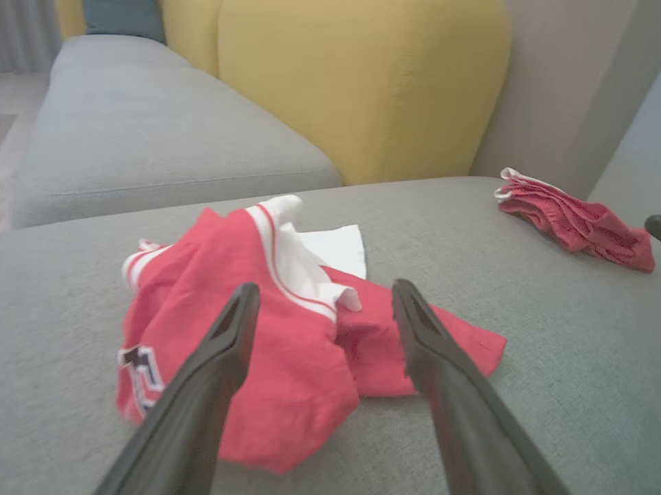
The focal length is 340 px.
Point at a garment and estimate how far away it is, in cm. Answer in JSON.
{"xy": [582, 224], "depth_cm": 37.7}
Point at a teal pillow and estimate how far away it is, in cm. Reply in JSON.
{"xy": [129, 18], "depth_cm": 201.6}
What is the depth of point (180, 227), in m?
0.345
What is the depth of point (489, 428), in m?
0.061
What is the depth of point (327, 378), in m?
0.160
